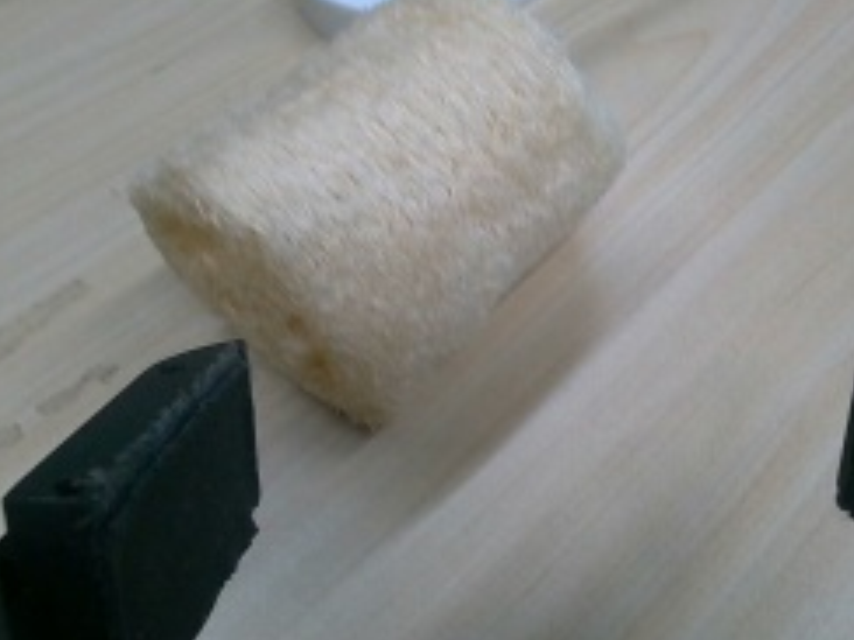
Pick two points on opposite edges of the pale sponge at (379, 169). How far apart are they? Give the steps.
Real size ≈ 5.4 cm
Edge pixels: (288, 78), (501, 291)
Size in pixels = sqrt((501 - 288)^2 + (291 - 78)^2) = 301 px
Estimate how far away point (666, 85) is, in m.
0.220
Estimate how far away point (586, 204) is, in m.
0.155
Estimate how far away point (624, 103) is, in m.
0.216
